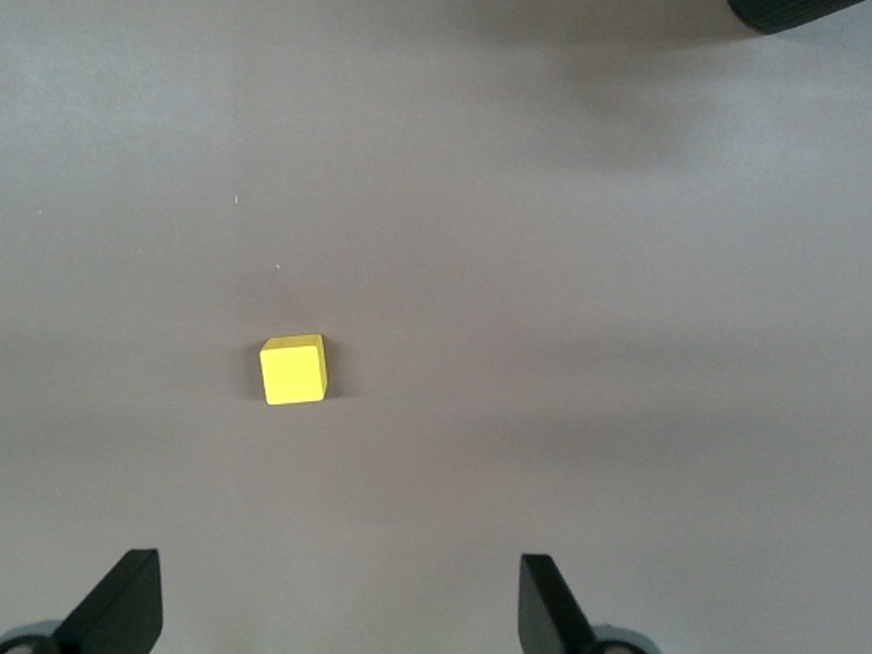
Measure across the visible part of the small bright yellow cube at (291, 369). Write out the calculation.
True span ≈ 5.2 cm
Edges: (263, 373), (324, 366)
Span in the image = √((324 - 263)² + (373 - 366)²) = 61 px
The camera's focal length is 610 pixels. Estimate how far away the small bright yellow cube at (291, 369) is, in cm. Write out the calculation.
Distance from the camera = focal length · true span / span in the image = 610 · 5.2 / 61 = 52.0 cm
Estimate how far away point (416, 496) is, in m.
0.61
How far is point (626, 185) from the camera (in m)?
0.54
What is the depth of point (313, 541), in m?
0.62
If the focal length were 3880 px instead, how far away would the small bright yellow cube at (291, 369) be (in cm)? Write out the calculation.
Distance from the camera = focal length · true span / span in the image = 3880 · 5.2 / 61 = 330.8 cm
